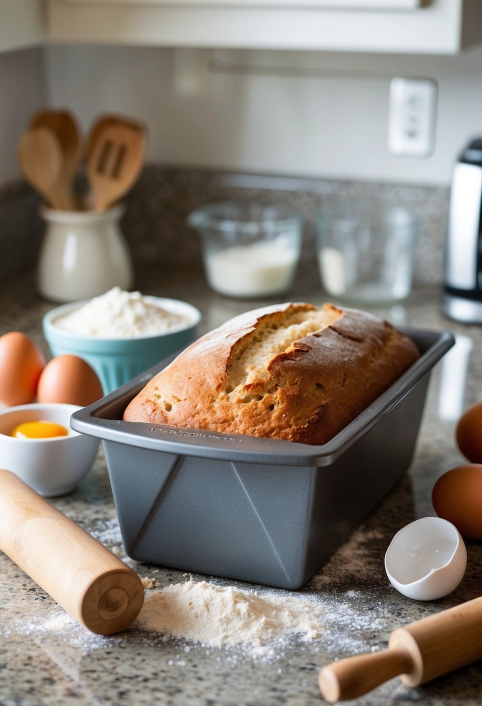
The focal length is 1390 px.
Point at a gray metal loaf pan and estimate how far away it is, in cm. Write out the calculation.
Position in the image: (254, 482)
Opposite edges: (115, 507), (413, 451)
Apparent span = sqrt((413 - 115)**2 + (507 - 451)**2) = 303 px
Real span ~ 17.8 cm
Depth = focal length * real span / apparent span = 1390 * 17.8 / 303 = 81.7 cm
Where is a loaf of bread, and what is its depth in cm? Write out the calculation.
Position in the image: (278, 375)
Opposite edges: (125, 409), (416, 347)
Apparent span = sqrt((416 - 125)**2 + (409 - 347)**2) = 298 px
Real span ~ 18.2 cm
Depth = focal length * real span / apparent span = 1390 * 18.2 / 298 = 84.9 cm
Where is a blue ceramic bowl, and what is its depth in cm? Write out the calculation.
Position in the image: (121, 349)
Opposite edges: (51, 349), (195, 337)
Apparent span = sqrt((195 - 51)**2 + (349 - 337)**2) = 144 px
Real span ~ 10.7 cm
Depth = focal length * real span / apparent span = 1390 * 10.7 / 144 = 103.3 cm
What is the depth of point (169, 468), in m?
0.814
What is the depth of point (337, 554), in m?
0.863
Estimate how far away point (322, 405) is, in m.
0.835
